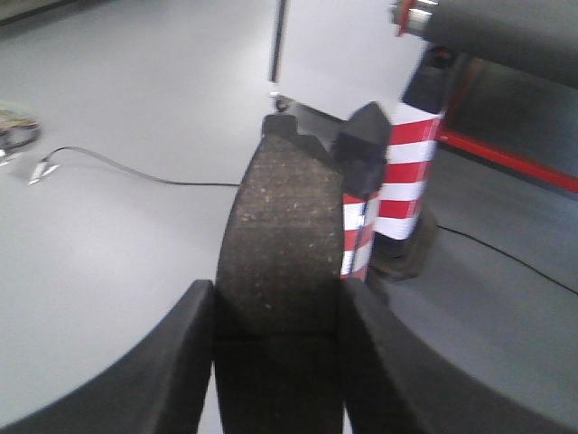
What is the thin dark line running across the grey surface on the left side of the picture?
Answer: It looks like a thin cable.
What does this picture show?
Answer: A dark gripper holds a dark, rounded object above a smooth grey surface, with a thin cable and red-and-white striped parts behind it.
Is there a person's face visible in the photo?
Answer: No, there isn't.
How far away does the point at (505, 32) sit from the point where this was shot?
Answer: Around 0.91 m
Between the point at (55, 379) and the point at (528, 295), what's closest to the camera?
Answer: The point at (55, 379)
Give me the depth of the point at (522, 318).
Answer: Around 1.32 m
